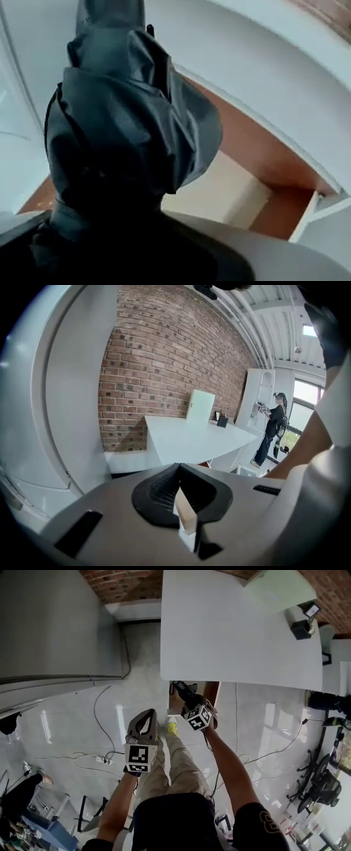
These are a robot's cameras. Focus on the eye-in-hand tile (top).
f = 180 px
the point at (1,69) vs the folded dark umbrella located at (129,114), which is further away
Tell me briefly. The point at (1,69), I'd say.
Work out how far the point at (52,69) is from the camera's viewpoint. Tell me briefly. It's roughly 46.1 cm from the lens.
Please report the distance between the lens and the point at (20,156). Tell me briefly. About 50.7 cm from the camera.
